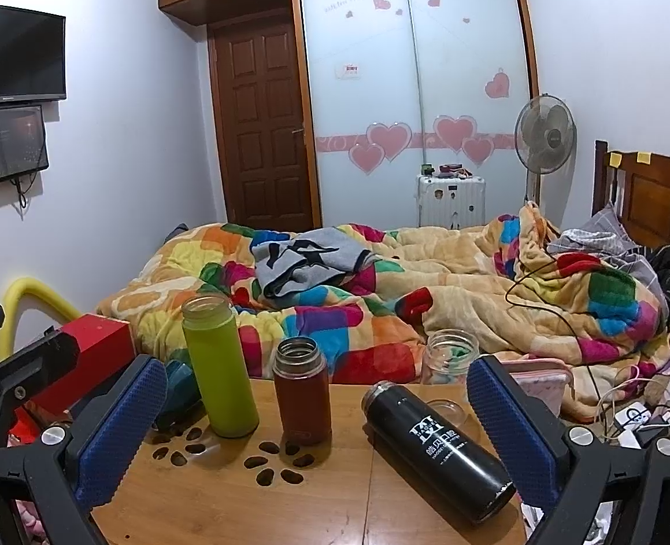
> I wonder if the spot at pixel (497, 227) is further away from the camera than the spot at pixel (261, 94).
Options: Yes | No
No
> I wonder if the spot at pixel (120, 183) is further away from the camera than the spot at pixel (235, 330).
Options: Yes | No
Yes
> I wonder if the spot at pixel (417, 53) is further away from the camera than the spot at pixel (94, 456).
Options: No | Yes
Yes
